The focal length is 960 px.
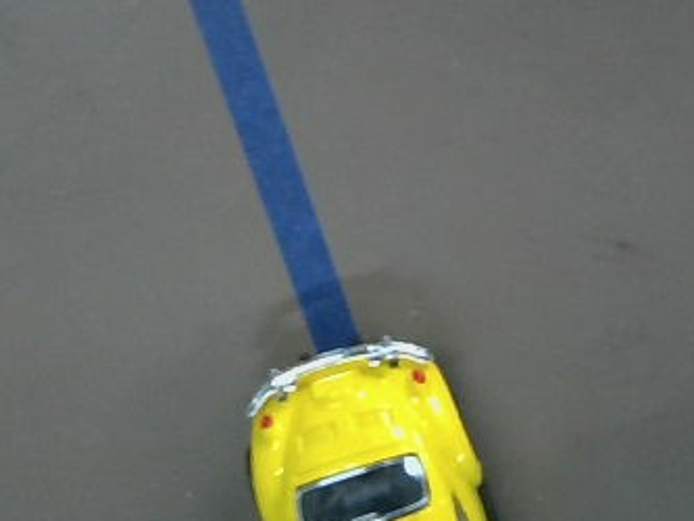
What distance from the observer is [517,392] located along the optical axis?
0.219 m

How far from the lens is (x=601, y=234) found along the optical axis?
0.684 feet

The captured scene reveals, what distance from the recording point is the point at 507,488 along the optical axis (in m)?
0.225

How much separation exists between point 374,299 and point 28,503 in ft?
0.307

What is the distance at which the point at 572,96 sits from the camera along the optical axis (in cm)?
20.1

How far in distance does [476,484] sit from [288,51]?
0.331 ft

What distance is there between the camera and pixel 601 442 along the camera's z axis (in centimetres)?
22.1

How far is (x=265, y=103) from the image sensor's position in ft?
0.670

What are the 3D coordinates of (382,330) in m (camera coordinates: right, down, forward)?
(0.008, 0.016, 0.217)

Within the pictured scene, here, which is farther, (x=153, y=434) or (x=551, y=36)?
(x=153, y=434)

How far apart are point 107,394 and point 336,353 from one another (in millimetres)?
54

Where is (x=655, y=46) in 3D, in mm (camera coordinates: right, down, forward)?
(65, -45, 198)

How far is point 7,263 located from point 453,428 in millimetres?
103

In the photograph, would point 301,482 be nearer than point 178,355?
Yes

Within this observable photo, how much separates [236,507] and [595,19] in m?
0.136

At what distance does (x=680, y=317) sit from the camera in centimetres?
21.3

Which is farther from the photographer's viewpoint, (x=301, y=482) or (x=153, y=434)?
(x=153, y=434)

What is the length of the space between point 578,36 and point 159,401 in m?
0.123

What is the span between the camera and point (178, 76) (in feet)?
0.667

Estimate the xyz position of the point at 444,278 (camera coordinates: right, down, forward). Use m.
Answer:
(0.022, 0.004, 0.213)

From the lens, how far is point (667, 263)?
0.210m
